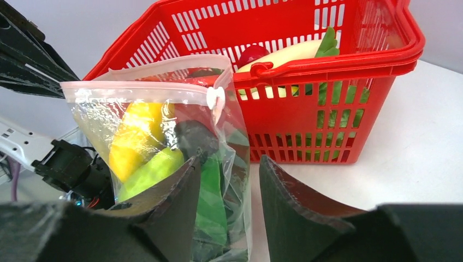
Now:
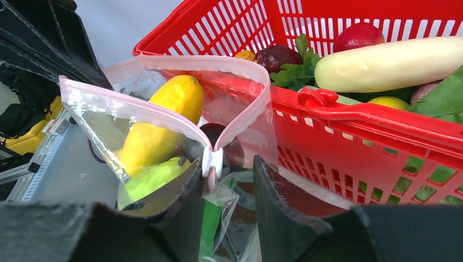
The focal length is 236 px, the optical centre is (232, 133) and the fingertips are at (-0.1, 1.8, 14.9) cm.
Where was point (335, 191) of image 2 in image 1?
[280, 158]
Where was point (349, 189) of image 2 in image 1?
[290, 149]
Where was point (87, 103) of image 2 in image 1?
[95, 97]
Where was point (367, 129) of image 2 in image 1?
[295, 74]
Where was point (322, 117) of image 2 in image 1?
[268, 76]
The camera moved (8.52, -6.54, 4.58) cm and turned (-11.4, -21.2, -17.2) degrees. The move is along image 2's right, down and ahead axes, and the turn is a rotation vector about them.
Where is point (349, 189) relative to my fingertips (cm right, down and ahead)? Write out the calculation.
In image 1: (290, 149)
Lens distortion: small
Corrected for the turn = (290, 149) rotated by (11.4, 21.2, 17.2) degrees = (394, 135)
Shift in y = 135 - 189 = -54 px
Pixels from centre = 135 - 133 = 2 px
Depth = (focal length * move down - pixels from centre * move ahead) / shift = (236 * (-6.54) - 2 * 4.58) / (-54) = (-1543.44 - 9.16) / (-54) = -1552.6 / (-54) = 28.8 cm
Right of the camera ≈ 14.5 cm
Down from the camera ≈ 6.9 cm
From the fingertips = (right, down, depth) - fingertips = (14.5, 6.9, 28.8) - (-0.1, 1.8, 14.9) = (14.6, 5.1, 13.9) cm
Is that point where the fingertips would close? no
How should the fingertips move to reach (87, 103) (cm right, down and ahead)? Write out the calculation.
In image 1: (95, 97)
Lens distortion: small
Corrected for the turn = (95, 97) rotated by (11.4, 21.2, 17.2) degrees = (211, 30)
Shift in x = 211 - 87 = 124 px
Pixels from centre = 211 - 232 = -21 px
Depth = (focal length * move right - pixels from centre * move ahead) / shift = (236 * 8.52 - (-21) * 4.58) / 124 = (2010.72 - (-96.18)) / 124 = 2106.9 / 124 = 17.0 cm
Right of the camera = (x - centre x) * depth / focal length = (87 - 232) * 17.0 / 236 = -10.4 cm
Down from the camera = (y - centre y) * depth / focal length = (103 - 133) * 17.0 / 236 = -2.2 cm
From the fingertips = (right, down, depth) - fingertips = (-10.4, -2.2, 17.0) - (-0.1, 1.8, 14.9) = (-10.3, -4.0, 2.1) cm
Is that point where the fingertips would close? no
